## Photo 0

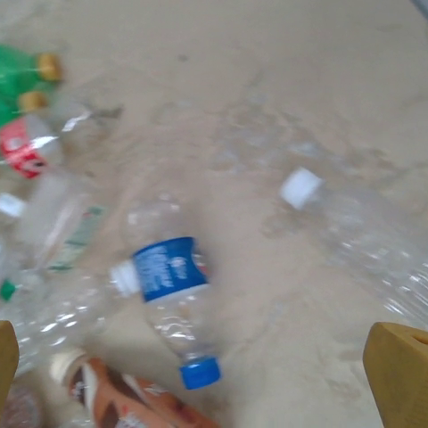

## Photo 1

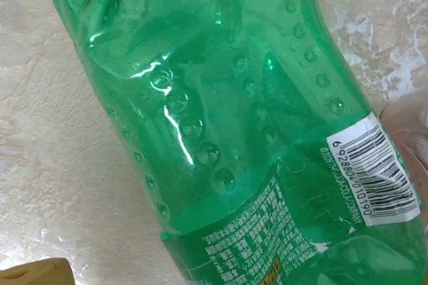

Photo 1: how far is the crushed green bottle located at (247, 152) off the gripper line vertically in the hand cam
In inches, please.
Up 1.4in.
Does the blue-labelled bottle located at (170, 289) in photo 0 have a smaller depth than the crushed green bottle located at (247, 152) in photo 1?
No.
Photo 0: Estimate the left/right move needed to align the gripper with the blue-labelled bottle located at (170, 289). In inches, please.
Left 0.6in.
